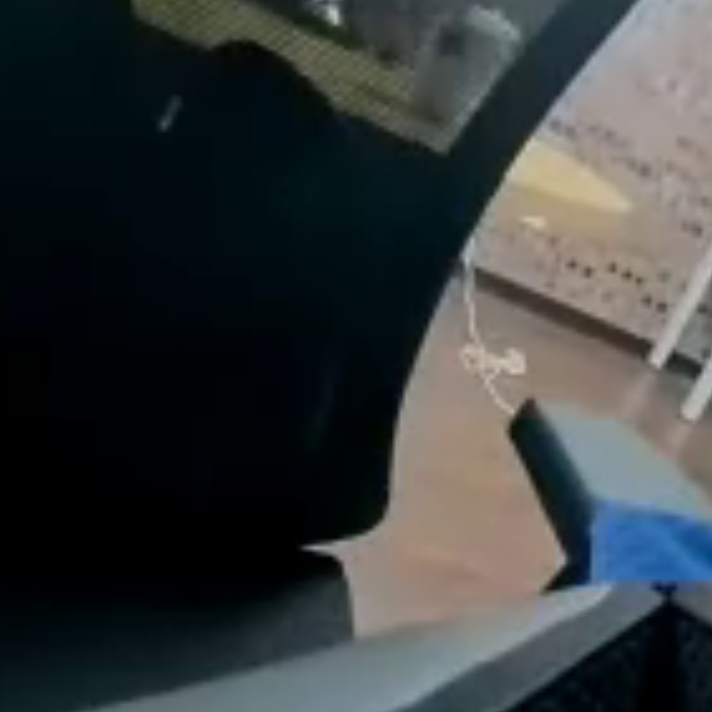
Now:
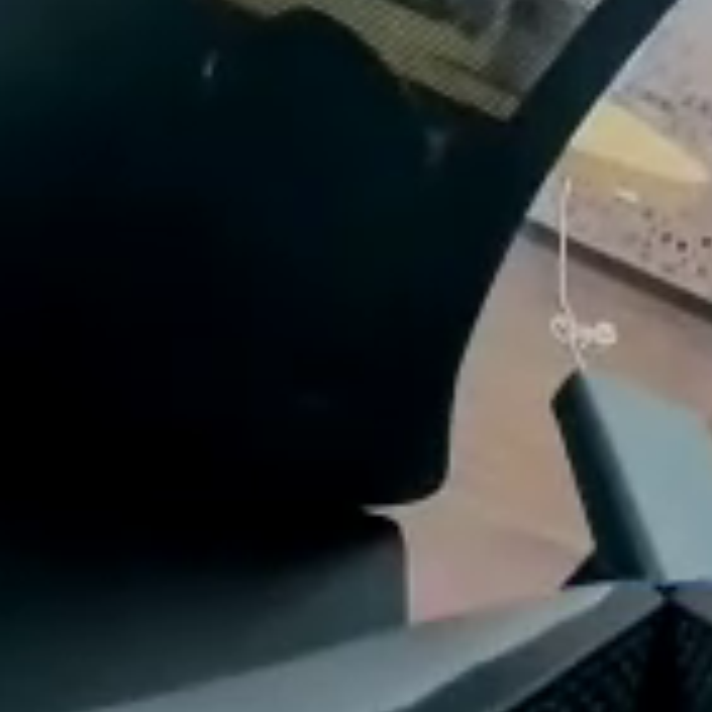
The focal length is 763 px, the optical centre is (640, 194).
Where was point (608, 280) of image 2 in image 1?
[516, 308]
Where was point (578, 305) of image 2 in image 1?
[488, 334]
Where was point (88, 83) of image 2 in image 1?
[19, 114]
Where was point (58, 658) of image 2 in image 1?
[9, 711]
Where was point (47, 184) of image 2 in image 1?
out of view
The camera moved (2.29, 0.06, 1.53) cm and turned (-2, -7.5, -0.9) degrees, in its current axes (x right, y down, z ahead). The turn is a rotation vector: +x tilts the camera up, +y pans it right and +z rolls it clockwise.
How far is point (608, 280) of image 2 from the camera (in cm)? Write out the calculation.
Same point in image 1: (516, 308)
Lens distortion: small
Without the rotation = (516, 308) rotated by (2, 7.5, 0.9) degrees = (616, 278)
Parallax in x = 616 - 608 = 8 px, too small to triangulate
Estimated depth ≈ 337.5 cm
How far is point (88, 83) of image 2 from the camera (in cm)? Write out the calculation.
Same point in image 1: (19, 114)
Lens distortion: too large to triangulate
Estimated depth ≈ 40.3 cm
